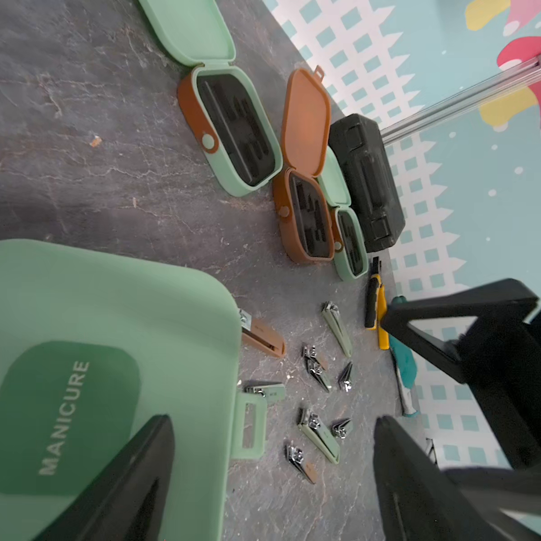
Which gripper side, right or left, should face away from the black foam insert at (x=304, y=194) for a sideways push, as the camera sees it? Left
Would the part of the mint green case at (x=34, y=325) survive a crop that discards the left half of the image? No
